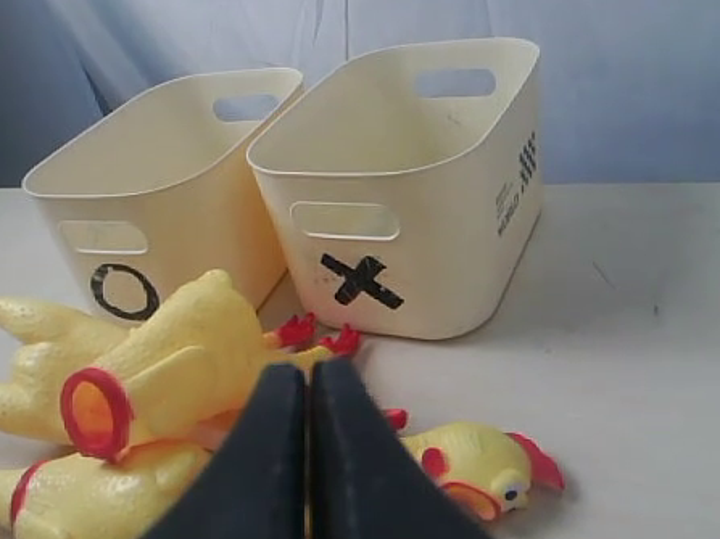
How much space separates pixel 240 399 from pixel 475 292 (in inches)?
7.49

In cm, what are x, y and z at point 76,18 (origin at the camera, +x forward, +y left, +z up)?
(110.1, 40.8, 36.2)

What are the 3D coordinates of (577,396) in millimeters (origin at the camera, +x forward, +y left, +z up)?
(511, -134, -78)

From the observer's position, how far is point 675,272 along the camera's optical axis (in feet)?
1.952

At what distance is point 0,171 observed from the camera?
144.6 cm

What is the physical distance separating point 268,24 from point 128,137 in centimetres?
25.7

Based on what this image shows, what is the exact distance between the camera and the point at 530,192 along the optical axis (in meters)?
0.653

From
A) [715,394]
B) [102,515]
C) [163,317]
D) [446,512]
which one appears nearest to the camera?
[446,512]

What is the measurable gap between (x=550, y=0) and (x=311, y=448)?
0.737 m

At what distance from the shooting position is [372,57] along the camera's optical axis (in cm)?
70.7

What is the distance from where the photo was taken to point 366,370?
1.872ft

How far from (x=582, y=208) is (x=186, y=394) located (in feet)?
1.343

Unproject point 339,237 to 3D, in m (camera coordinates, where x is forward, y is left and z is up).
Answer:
(0.548, 0.014, 0.022)

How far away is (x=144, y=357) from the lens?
41.9 centimetres

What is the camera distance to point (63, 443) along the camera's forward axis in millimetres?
538

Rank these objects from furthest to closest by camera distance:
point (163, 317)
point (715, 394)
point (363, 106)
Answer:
point (363, 106)
point (715, 394)
point (163, 317)

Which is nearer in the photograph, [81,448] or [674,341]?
[81,448]

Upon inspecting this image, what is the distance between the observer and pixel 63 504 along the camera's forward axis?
0.429m

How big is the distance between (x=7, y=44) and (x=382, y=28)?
73.2 cm

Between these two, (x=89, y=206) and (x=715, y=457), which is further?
(x=89, y=206)

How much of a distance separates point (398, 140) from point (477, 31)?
160 millimetres

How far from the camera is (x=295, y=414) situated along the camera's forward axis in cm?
9.8

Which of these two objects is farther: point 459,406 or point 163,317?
point 459,406
